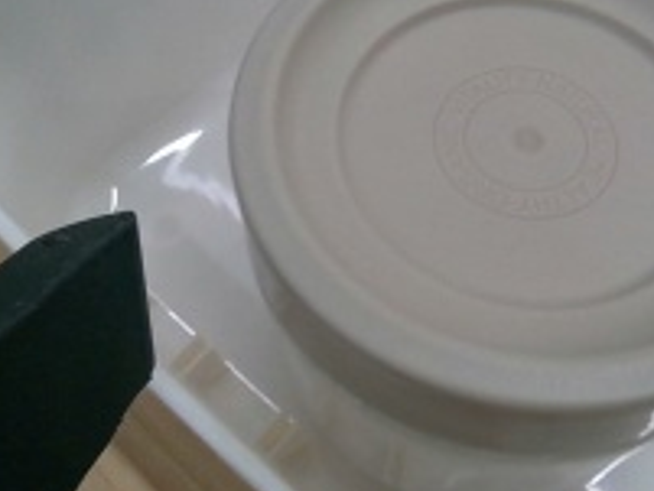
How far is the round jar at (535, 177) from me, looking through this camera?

92 millimetres

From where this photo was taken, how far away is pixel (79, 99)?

171 millimetres

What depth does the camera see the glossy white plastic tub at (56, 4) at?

152 millimetres

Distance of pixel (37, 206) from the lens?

175 millimetres

